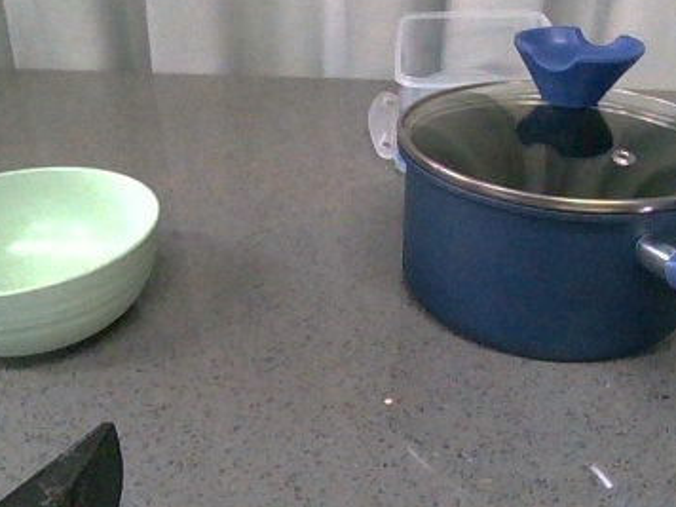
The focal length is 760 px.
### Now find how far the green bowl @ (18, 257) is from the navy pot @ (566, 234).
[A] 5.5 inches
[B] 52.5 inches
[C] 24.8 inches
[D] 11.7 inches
D

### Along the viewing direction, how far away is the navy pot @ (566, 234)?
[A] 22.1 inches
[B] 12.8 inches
B

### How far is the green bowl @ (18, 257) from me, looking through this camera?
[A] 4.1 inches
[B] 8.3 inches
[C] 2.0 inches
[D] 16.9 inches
D

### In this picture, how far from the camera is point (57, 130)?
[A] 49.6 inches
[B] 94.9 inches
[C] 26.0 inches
C

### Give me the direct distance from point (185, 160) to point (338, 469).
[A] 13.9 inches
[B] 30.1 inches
A

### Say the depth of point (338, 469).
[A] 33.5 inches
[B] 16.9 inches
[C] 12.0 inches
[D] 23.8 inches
C

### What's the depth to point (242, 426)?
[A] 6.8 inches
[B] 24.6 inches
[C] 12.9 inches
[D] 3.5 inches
C

